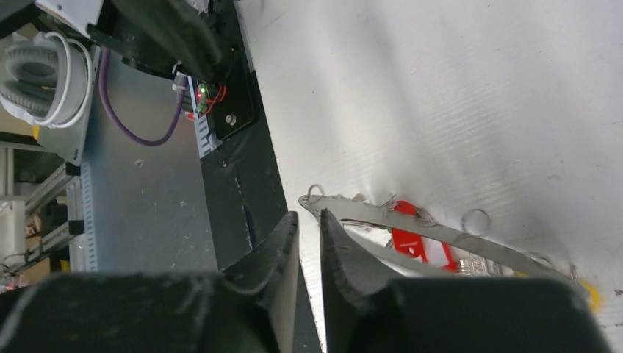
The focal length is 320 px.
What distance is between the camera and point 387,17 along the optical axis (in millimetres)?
293

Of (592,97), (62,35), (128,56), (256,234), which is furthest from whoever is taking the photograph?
(62,35)

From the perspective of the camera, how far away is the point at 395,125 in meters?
0.281

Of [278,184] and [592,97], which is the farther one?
[278,184]

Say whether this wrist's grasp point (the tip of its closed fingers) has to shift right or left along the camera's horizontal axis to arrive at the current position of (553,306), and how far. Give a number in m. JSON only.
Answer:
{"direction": "right", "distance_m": 0.025}

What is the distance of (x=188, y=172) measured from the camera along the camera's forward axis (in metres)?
0.445

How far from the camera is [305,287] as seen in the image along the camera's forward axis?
322 millimetres

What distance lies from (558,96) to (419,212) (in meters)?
0.127

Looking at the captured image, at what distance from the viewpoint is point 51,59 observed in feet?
2.060

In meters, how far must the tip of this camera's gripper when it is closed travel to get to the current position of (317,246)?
0.175

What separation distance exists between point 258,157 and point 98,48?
469 mm

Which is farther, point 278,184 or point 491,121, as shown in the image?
point 278,184

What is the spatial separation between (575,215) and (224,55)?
1.272 feet

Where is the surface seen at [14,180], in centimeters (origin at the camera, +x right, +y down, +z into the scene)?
(-200.2, 1.0, 211.2)

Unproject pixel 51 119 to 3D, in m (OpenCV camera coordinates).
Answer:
(-0.486, -0.111, 0.585)

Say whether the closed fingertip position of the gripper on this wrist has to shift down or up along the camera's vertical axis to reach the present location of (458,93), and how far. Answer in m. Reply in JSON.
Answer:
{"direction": "up", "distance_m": 0.086}

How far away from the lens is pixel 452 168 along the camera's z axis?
25.2 centimetres

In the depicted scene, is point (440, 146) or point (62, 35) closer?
point (440, 146)

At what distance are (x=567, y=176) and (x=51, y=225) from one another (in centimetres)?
92.2

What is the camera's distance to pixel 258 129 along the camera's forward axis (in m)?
0.376

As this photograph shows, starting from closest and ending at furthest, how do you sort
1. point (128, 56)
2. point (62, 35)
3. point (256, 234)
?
1. point (128, 56)
2. point (256, 234)
3. point (62, 35)

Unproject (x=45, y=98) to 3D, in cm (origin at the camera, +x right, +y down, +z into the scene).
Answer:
(-54.4, -16.5, 64.0)

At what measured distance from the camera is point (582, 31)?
213mm

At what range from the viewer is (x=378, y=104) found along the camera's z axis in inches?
11.49

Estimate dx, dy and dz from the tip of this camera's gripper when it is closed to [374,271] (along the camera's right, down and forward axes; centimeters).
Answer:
(1.7, 0.5, -7.1)

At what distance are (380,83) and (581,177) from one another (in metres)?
0.168

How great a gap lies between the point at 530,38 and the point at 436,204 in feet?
0.457
